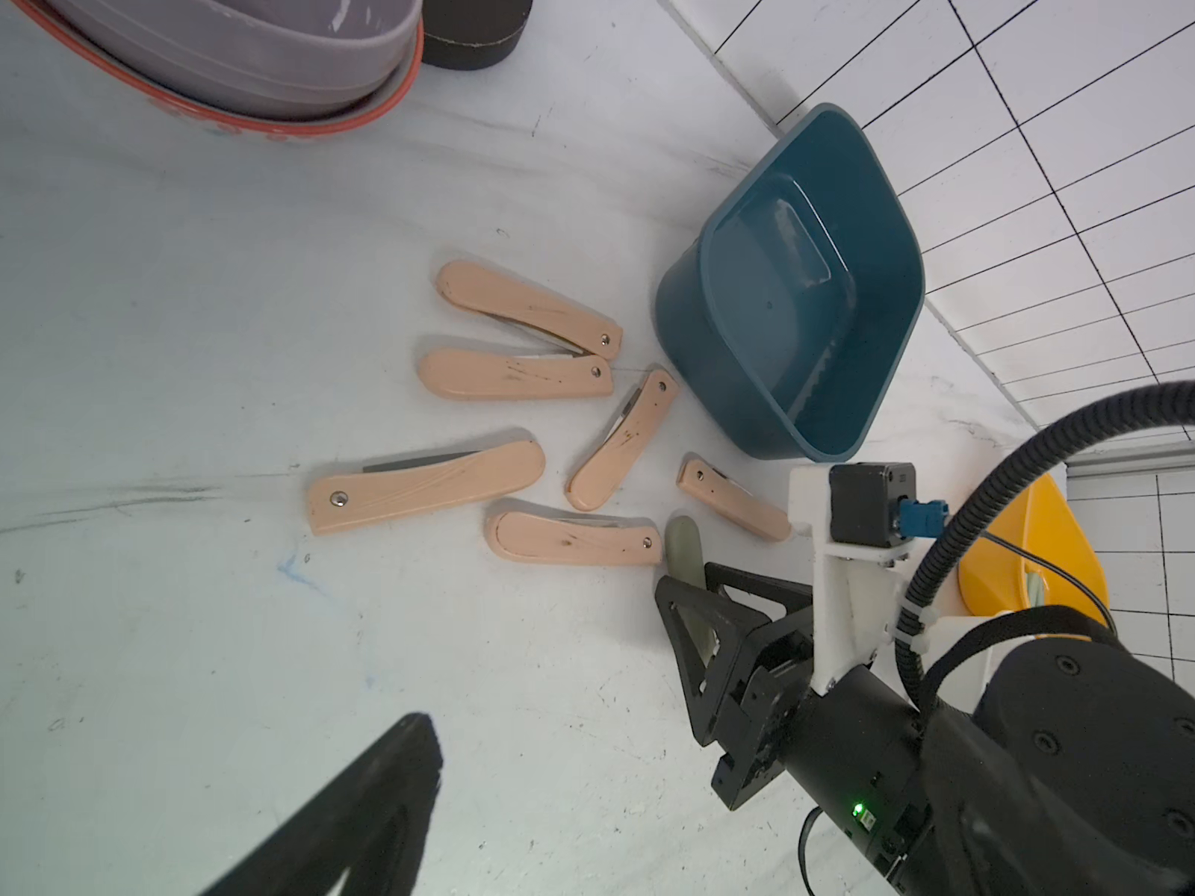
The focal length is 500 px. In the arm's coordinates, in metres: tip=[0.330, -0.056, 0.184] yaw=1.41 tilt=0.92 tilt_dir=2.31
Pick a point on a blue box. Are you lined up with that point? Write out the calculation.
Blue box: pixel (683, 325)
Going straight down, the gripper lands at: (431, 634)
Gap right in the picture ≈ 0.110 m
Gap up in the picture ≈ 0.153 m
Picture right, in the arm's axes = (cos(yaw), sin(yaw)) = (cos(1.41), sin(1.41)) = (0.160, 0.987)
Picture up, in the arm's axes = (-sin(yaw), cos(yaw)) = (-0.987, 0.160)
Move = gap right × picture right + gap up × picture up = 0.110 × (0.160, 0.987) + 0.153 × (-0.987, 0.160) = (-0.133, 0.133) m
New position = tip + move = (0.330, -0.056) + (-0.133, 0.133) = (0.197, 0.077) m
Length of the move = √((-0.133)² + 0.133²) = 0.188 m
Lined up (within 0.02 m)? 0.188 ≥ 0.02, so no
